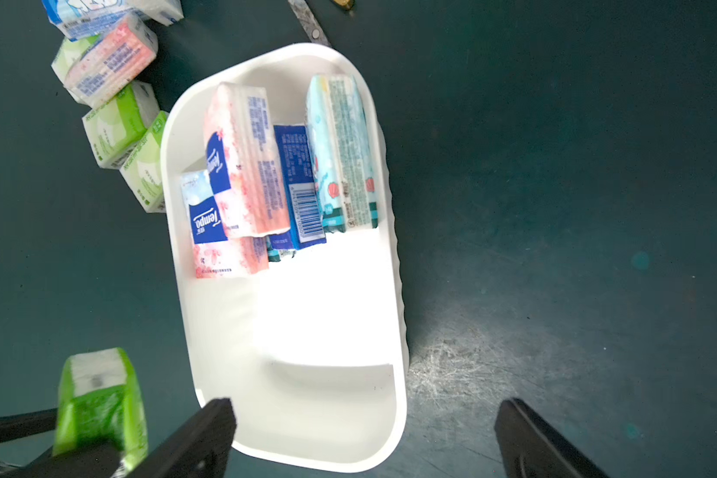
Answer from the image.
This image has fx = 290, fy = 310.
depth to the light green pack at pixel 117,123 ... 11 inches
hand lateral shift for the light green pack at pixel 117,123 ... left 9 inches
